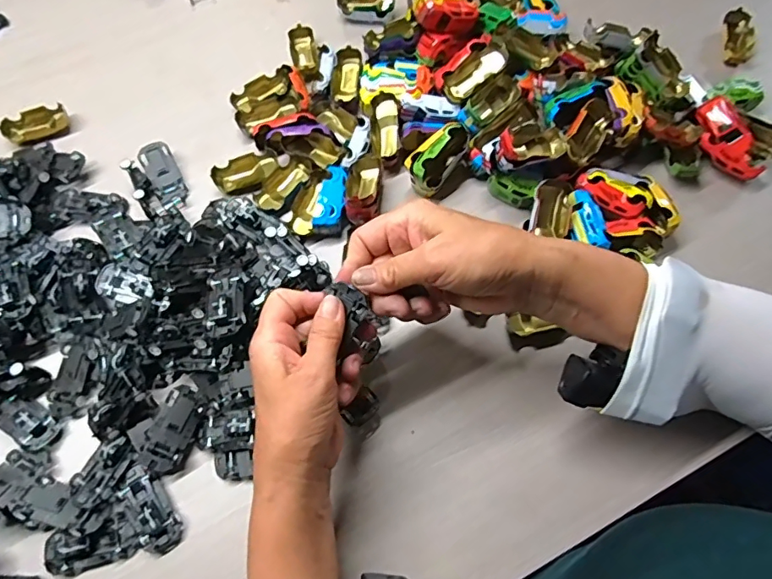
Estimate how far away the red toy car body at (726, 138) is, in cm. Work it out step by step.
Opposite edges: (704, 101), (749, 181)
Physical size ≈ 8.5 cm
Size in pixels = √((749 - 704)² + (181 - 101)²) = 92 px
Focal length ≈ 490 px
Distance = focal length · physical size / size in pixels = 490 · 8.5 / 92 = 45.3 cm
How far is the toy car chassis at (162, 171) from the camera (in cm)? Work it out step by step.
Opposite edges: (149, 143), (179, 206)
Physical size ≈ 6.8 cm
Size in pixels = √((179 - 149)² + (206 - 143)²) = 70 px
Distance = focal length · physical size / size in pixels = 490 · 6.8 / 70 = 47.6 cm
